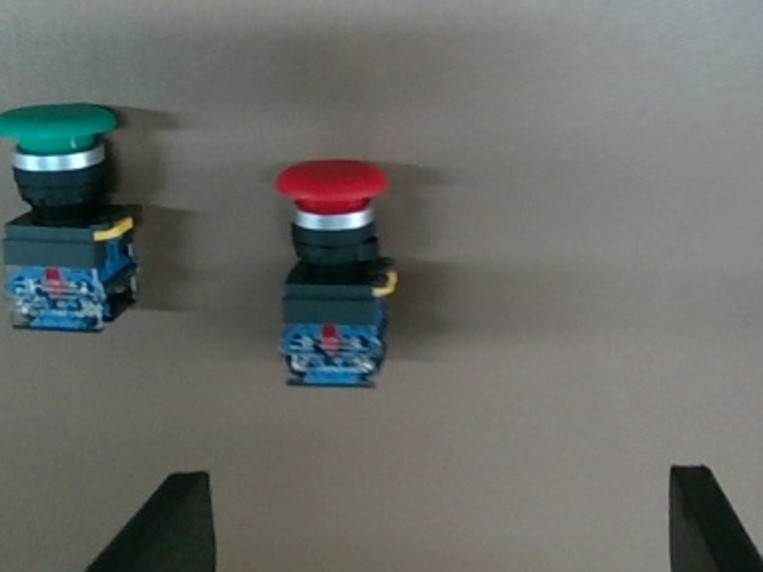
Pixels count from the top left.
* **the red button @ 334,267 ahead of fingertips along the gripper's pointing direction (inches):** 4.6
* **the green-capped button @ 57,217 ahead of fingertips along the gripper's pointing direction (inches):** 4.6
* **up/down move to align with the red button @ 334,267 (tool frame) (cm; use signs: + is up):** 2.2
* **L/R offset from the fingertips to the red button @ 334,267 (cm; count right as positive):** -4.5
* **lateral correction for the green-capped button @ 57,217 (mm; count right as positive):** -143
